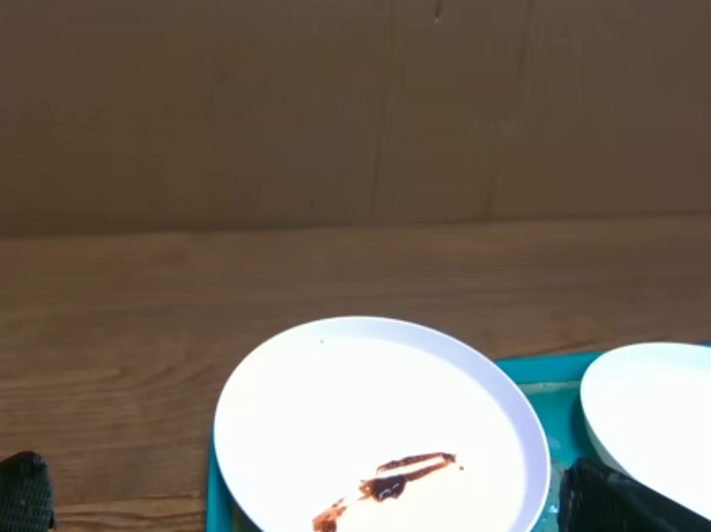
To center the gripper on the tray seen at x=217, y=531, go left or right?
left
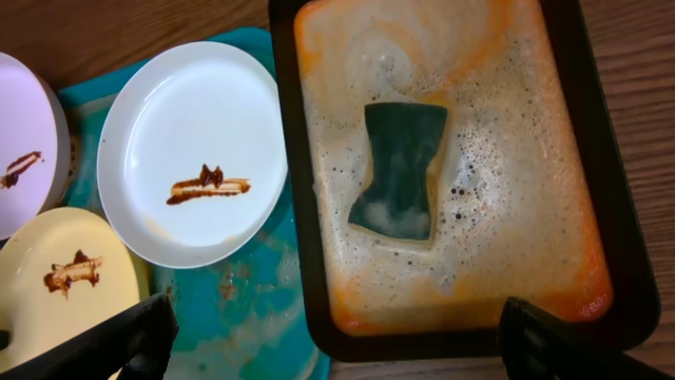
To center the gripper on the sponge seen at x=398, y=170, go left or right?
right
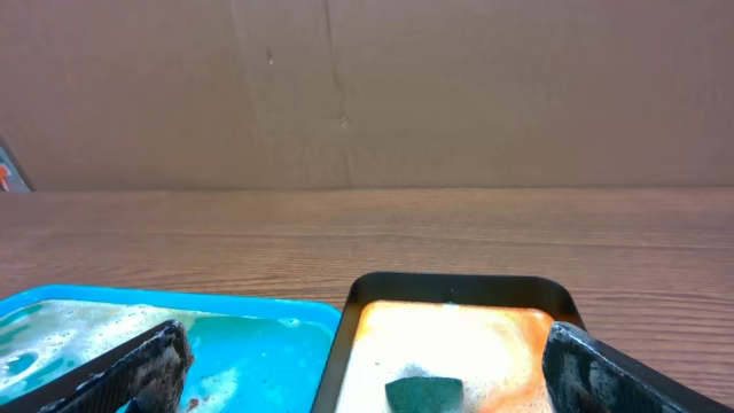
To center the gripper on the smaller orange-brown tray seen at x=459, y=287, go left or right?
right
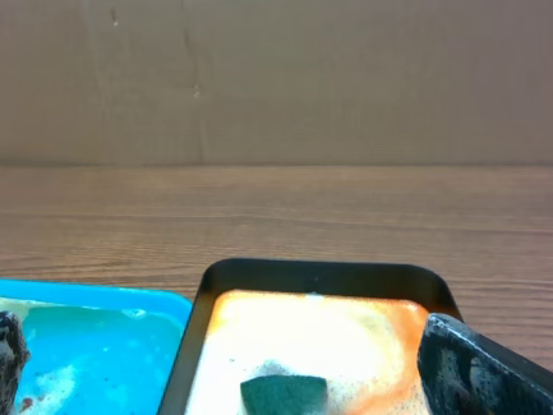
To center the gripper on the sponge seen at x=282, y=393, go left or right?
right
